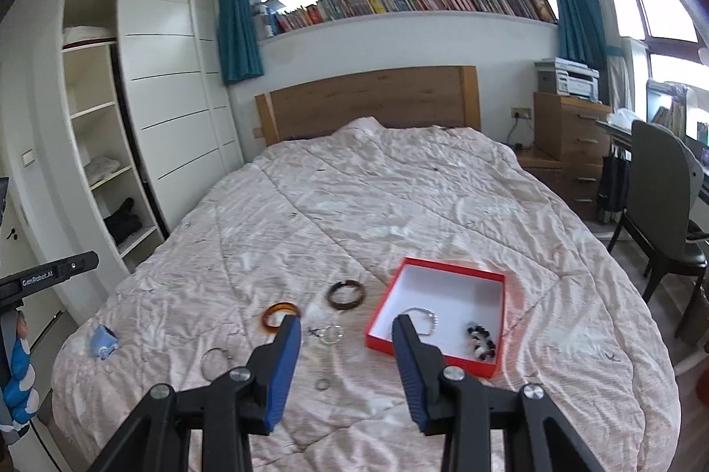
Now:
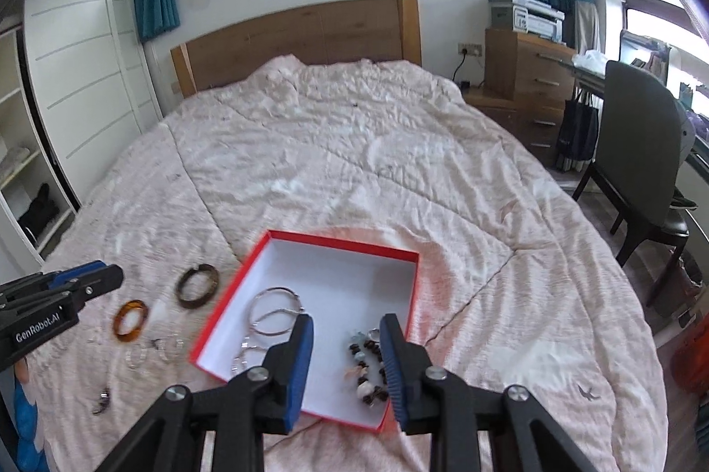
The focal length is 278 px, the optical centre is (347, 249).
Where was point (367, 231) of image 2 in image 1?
[469, 263]
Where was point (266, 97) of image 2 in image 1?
[355, 154]
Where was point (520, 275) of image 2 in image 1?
[564, 290]
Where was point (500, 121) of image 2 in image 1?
[549, 183]
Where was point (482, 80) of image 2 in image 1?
[532, 142]
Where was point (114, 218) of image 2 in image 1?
[228, 240]
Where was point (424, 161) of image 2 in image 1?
[497, 218]
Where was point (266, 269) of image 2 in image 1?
[402, 285]
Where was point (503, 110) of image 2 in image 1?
[551, 170]
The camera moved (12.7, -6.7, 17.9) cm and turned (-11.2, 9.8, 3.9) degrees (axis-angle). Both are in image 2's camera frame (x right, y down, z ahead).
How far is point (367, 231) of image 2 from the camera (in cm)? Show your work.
Match in image 1: (469, 263)
Lens distortion: too large to triangulate
Depth by eye ≈ 37.8 cm
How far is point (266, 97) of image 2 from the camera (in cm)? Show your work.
Match in image 1: (355, 154)
Lens distortion: too large to triangulate
Depth by eye ≈ 101.3 cm
